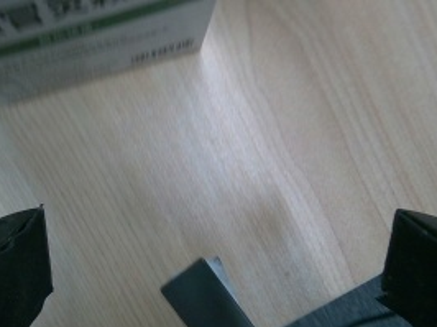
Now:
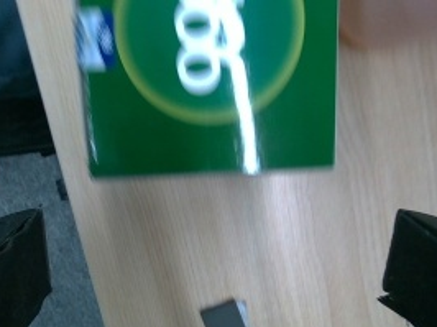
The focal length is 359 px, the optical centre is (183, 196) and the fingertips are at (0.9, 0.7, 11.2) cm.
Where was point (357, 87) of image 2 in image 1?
out of view
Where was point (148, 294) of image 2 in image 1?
[82, 285]
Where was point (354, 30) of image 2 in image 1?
out of view
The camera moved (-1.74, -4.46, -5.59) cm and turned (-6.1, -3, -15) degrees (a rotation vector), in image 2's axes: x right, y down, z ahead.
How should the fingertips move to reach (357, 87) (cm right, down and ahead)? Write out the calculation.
In image 1: out of view, so can't triangulate
Depth by eye ≈ 17.6 cm
Right of the camera = (x − centre x) × depth ÷ focal length = (357 − 183) × 17.6 ÷ 359 = 8.5 cm
Down from the camera = (y − centre y) × depth ÷ focal length = (87 − 196) × 17.6 ÷ 359 = -5.3 cm
From the fingertips = (right, down, depth) − fingertips = (8.5, -5.3, 17.6) − (0.9, 0.7, 11.2) = (7.6, -6.0, 6.4) cm
Between the fingers? no
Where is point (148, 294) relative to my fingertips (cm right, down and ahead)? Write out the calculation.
In image 1: (82, 285)
Lens distortion: small
Corrected for the turn = (82, 285) rotated by (6.1, 3, 15) degrees = (89, 219)
Shift in y = 219 − 294 = -75 px
Pixels from centre = 219 − 196 = 23 px
Depth = (focal length × move down − pixels from centre × move ahead) ÷ shift = (359 × (-4.46) − 23 × (-5.59)) ÷ (-75) = (-1601.14 − (-128.57)) ÷ (-75) = -1472.57 ÷ (-75) = 19.6 cm
Right of the camera = (x − centre x) × depth ÷ focal length = (148 − 183) × 19.6 ÷ 359 = -1.9 cm
Down from the camera = (y − centre y) × depth ÷ focal length = (294 − 196) × 19.6 ÷ 359 = 5.4 cm
From the fingertips = (right, down, depth) − fingertips = (-1.9, 5.4, 19.6) − (0.9, 0.7, 11.2) = (-2.8, 4.7, 8.4) cm
Between the fingers? no
